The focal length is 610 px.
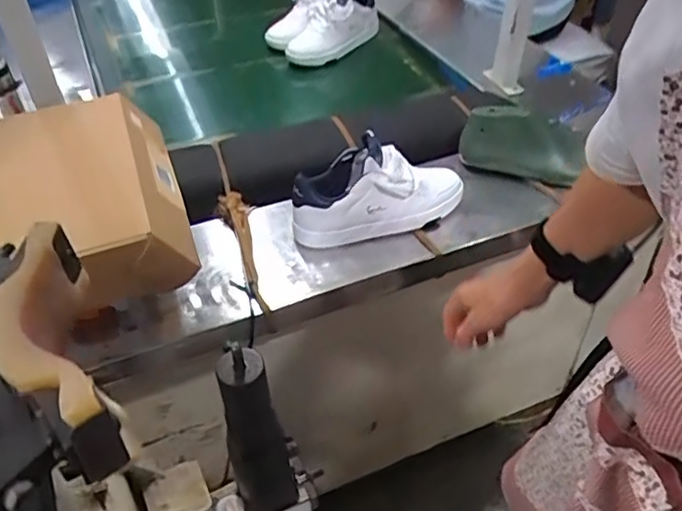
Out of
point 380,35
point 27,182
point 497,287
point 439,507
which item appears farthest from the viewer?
point 380,35

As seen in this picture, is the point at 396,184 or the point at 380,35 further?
the point at 380,35

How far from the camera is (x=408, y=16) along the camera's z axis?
1.64 metres

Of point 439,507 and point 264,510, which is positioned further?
point 439,507

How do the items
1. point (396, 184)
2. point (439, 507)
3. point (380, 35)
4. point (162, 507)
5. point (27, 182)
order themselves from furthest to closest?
point (380, 35)
point (439, 507)
point (27, 182)
point (396, 184)
point (162, 507)

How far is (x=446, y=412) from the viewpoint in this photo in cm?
133.6

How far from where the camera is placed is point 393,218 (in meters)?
0.94

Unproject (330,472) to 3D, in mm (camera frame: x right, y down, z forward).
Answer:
(-22, 461, 1293)

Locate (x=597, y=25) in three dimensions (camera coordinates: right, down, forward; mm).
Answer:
(956, -856, 2270)

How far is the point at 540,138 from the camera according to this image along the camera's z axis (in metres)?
1.04

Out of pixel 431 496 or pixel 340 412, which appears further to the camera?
pixel 431 496

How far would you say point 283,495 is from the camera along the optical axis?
2.202 ft

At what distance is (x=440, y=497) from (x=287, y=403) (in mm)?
499

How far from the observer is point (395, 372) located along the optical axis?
1176 mm

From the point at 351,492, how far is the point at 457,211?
0.69m

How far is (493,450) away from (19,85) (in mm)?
1254

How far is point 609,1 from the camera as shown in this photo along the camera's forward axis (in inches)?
89.24

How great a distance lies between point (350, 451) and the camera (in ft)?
4.20

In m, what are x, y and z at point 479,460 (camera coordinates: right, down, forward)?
(0.317, 0.470, 1.397)

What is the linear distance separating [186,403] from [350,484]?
1.725 feet

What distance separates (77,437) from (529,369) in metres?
1.19

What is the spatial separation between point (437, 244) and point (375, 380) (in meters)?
0.33

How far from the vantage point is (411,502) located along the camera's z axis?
1.34 m
